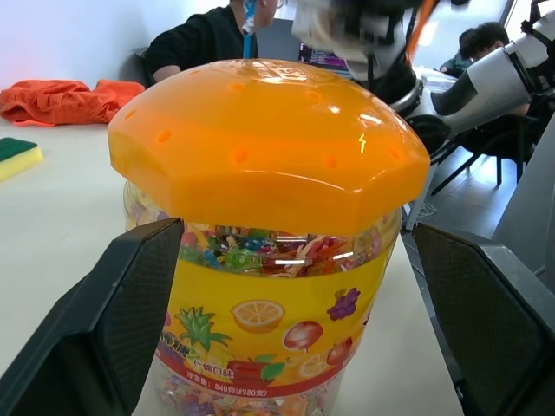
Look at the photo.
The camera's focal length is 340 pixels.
farther item, pixel (203, 43) vs the domed orange lid @ (270, 129): Pixel (203, 43).
more remote of pixel (172, 107) and pixel (240, 393): Pixel (240, 393).
extra camera distance pixel (342, 146) compared to pixel (113, 255): 3.2 centimeters.
est. distance the domed orange lid @ (270, 129) to pixel (342, 146): 2.2 centimeters.
pixel (357, 289) range from camera: 13.0 centimeters.
